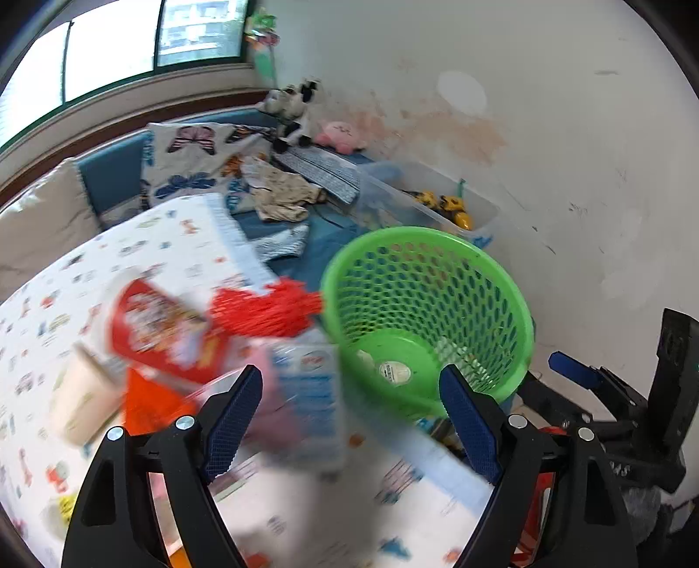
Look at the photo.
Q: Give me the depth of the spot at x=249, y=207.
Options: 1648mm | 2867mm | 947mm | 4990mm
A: 947mm
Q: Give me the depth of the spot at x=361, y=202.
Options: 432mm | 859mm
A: 859mm
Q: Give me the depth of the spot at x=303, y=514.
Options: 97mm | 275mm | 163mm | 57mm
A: 163mm
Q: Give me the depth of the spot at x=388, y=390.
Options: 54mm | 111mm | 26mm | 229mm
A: 229mm
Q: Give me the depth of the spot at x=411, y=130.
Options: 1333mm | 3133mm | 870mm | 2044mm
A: 870mm
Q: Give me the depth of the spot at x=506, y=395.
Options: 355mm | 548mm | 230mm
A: 230mm
